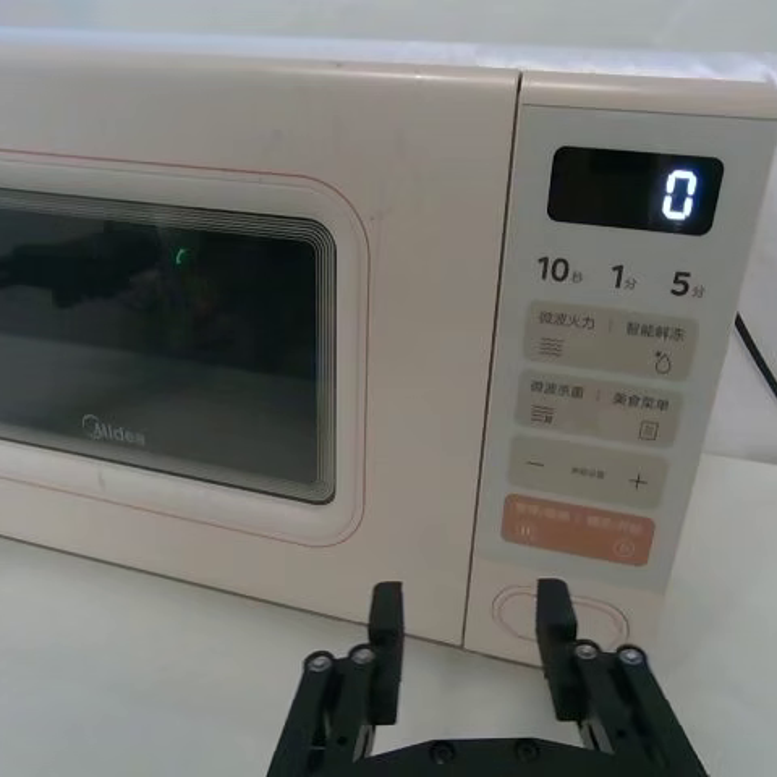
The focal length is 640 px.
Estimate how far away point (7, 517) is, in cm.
34.1
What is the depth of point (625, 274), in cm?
21.7
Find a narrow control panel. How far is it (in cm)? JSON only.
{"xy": [636, 324], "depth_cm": 22.2}
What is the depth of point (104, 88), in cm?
23.6
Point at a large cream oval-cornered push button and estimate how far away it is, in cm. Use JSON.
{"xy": [601, 622], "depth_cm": 26.9}
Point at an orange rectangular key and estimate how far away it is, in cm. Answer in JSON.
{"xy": [583, 526], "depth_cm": 25.5}
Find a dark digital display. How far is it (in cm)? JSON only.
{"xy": [636, 190], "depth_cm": 20.6}
